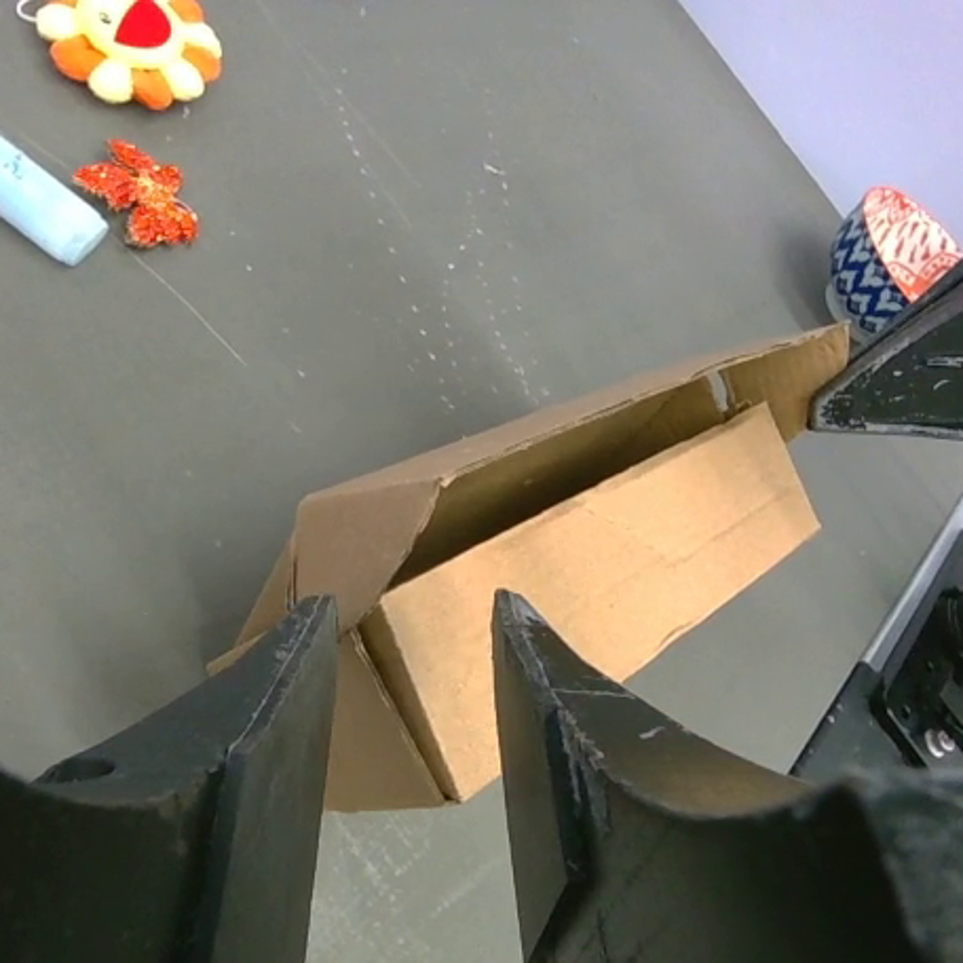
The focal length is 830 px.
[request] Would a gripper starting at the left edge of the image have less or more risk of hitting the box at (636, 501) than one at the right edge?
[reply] less
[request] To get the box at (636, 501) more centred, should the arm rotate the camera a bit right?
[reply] yes
